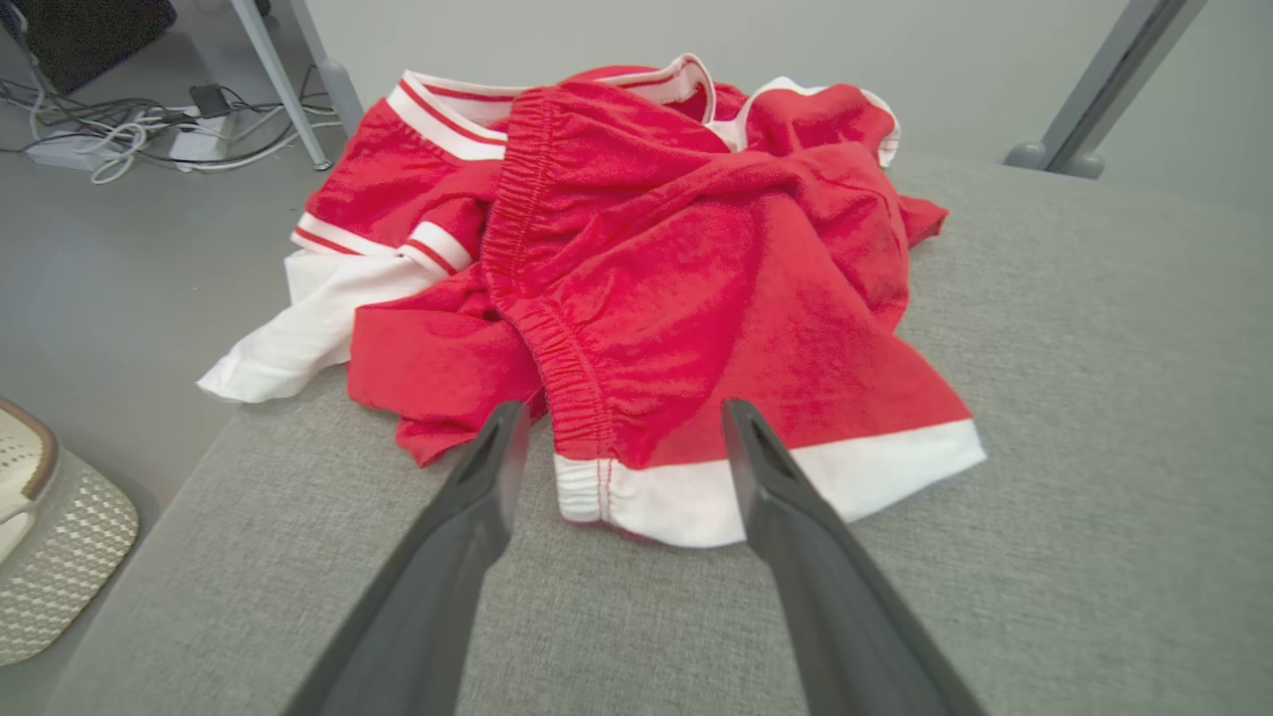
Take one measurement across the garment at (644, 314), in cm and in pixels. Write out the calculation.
Physical span ≈ 21.8 cm
Edge pixels: (356, 318), (902, 311)
Span in pixels = √((902 − 356)² + (318 − 311)²) = 546 px
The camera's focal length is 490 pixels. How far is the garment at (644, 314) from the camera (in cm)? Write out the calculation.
Depth = focal length × physical span ÷ span in pixels = 490 × 21.8 ÷ 546 = 19.6 cm
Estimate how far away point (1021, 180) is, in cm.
31.1
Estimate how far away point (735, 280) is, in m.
0.165
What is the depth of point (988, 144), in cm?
59.9
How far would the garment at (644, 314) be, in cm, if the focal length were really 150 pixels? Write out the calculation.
Depth = focal length × physical span ÷ span in pixels = 150 × 21.8 ÷ 546 = 6.0 cm
